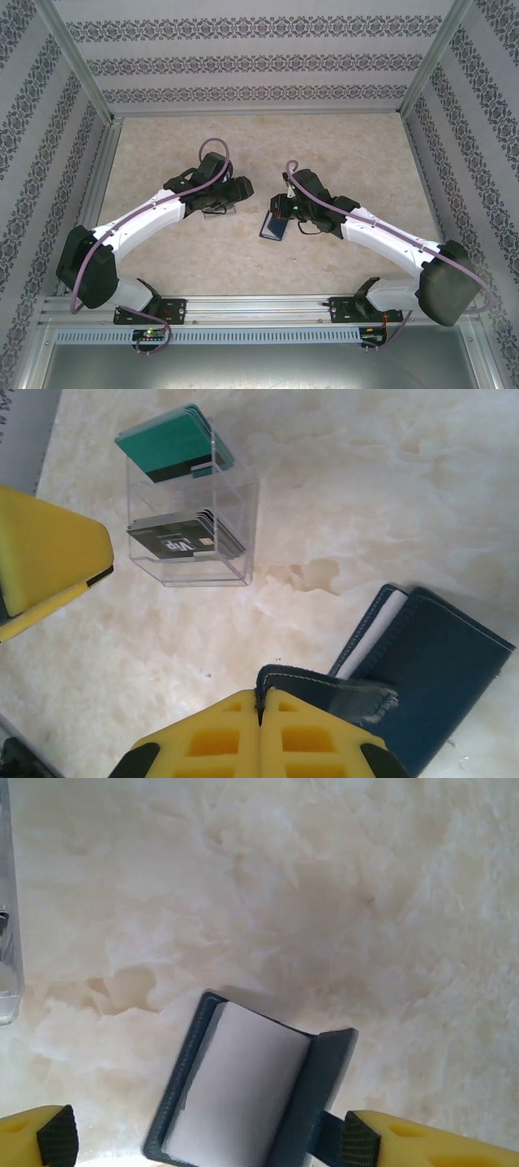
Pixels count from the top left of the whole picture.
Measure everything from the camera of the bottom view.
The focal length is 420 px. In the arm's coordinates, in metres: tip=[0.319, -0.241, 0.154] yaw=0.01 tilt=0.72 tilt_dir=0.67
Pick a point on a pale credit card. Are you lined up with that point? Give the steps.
Pale credit card: pixel (240, 1095)
Going straight down, the gripper lands at: (50, 1034)
Error right in the image ≈ 0.100 m
Error up in the image ≈ -0.041 m
Image right, in the arm's axes = (cos(yaw), sin(yaw)) = (cos(0.01), sin(0.01)) = (1.000, 0.010)
Image up, in the arm's axes = (-sin(yaw), cos(yaw)) = (-0.010, 1.000)
Move = error right · image right + error up · image up = 0.100 · (1.000, 0.010) + (-0.041) · (-0.010, 1.000) = (0.100, -0.040) m
Goal = tip + move = (0.319, -0.241) + (0.100, -0.040) = (0.419, -0.281) m
Length of the move = √(0.100² + (-0.040)²) = 0.108 m
Lined up (within 0.02 m)? 0.108 ≥ 0.02, so no
